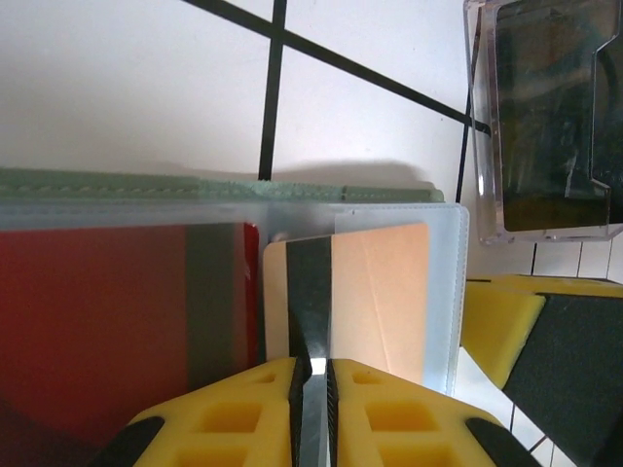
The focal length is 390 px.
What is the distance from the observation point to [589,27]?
14.0 cm

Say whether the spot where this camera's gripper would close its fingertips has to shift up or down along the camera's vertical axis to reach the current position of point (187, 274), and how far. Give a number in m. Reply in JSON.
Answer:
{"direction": "up", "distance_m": 0.026}

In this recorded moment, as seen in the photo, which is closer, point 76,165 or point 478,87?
point 76,165

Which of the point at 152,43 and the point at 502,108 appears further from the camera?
the point at 502,108

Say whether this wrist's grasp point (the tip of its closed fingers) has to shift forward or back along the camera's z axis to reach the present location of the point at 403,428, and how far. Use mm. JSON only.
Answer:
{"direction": "back", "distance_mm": 21}

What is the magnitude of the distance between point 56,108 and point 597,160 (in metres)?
0.181

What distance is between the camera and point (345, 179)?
0.119 metres

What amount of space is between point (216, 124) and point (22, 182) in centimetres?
4.0

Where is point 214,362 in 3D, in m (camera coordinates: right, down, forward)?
(-0.021, 0.028, 0.084)

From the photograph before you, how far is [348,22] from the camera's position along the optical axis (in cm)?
11.2

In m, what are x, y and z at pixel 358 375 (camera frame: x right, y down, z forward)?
(0.010, 0.029, 0.081)

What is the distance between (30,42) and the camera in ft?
0.215

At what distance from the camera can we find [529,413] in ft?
0.413

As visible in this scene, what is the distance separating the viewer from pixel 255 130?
0.096 m

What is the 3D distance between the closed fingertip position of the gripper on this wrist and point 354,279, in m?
0.027

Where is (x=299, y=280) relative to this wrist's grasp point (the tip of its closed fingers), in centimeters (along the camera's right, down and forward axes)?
(-0.4, -2.3, 0.1)

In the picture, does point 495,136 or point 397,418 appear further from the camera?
point 495,136

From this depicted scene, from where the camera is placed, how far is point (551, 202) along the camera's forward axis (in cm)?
16.4

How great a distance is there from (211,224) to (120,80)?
3.3cm

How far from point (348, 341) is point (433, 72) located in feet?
0.338

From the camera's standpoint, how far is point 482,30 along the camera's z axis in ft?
0.516

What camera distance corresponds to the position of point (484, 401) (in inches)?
8.16

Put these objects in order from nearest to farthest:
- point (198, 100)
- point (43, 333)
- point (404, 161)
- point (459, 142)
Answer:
point (43, 333)
point (198, 100)
point (404, 161)
point (459, 142)

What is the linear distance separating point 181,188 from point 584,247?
328 mm

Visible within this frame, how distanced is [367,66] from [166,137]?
0.069 metres

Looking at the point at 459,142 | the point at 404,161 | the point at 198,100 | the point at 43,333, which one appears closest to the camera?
the point at 43,333

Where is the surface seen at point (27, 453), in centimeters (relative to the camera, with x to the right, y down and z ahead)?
(-4.7, 3.7, 6.4)
